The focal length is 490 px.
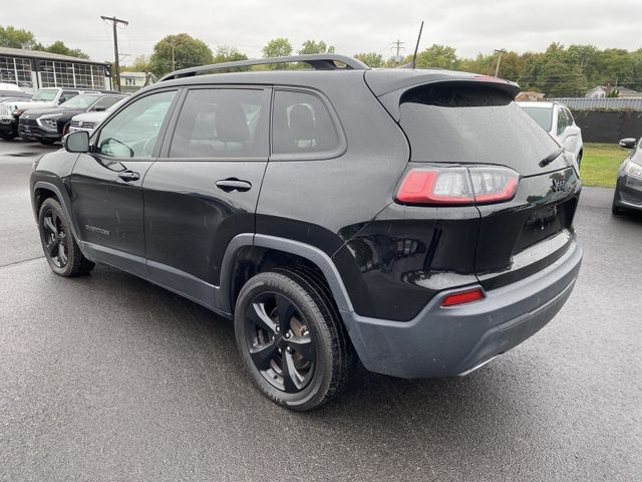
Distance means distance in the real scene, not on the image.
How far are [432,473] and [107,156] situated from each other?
3.09 m

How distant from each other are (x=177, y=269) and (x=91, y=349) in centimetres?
77

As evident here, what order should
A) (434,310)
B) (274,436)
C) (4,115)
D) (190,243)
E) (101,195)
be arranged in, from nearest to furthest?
(434,310) → (274,436) → (190,243) → (101,195) → (4,115)

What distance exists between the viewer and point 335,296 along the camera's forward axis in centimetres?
226

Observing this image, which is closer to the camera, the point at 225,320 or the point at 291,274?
the point at 291,274

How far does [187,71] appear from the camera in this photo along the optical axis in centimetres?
342

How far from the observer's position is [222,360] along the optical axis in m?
3.10

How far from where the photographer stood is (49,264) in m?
4.57

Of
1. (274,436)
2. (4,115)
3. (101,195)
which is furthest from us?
(4,115)

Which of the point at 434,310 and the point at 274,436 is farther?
the point at 274,436

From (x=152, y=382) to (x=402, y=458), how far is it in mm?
1485

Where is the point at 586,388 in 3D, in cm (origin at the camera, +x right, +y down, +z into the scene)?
(155, 86, 285)

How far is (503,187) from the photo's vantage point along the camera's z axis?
2090 millimetres

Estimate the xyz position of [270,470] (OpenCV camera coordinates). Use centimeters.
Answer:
(-23, 103, 218)

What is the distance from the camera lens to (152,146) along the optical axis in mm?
3285

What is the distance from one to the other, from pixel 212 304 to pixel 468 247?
1646mm

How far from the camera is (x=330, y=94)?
2402mm

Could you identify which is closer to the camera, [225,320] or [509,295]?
[509,295]

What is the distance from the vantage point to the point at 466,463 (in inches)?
88.5

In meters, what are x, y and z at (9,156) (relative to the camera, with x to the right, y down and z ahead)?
(-8.51, -2.32, 13.33)

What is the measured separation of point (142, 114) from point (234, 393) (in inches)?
83.8

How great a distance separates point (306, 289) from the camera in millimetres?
2389

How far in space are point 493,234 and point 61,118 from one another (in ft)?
51.1
